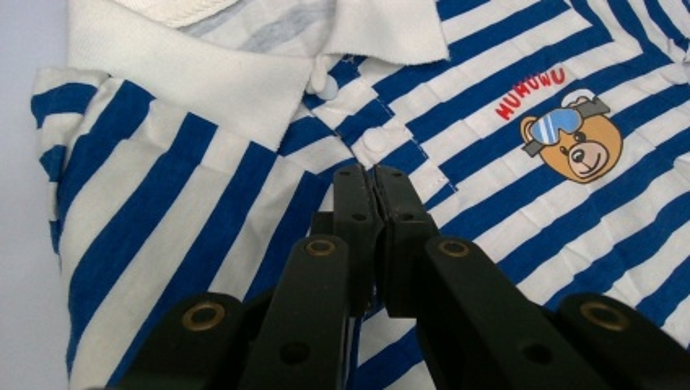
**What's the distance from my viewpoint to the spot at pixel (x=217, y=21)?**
4.9 inches.

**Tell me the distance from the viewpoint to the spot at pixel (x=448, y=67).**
5.4 inches.

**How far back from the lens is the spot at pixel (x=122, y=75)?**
4.3 inches.

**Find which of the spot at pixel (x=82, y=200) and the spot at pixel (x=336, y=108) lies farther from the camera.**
The spot at pixel (x=336, y=108).

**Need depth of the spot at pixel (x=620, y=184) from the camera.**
5.2 inches.

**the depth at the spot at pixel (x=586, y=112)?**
5.5 inches.

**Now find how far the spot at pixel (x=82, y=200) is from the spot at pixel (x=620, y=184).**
6.8 inches.

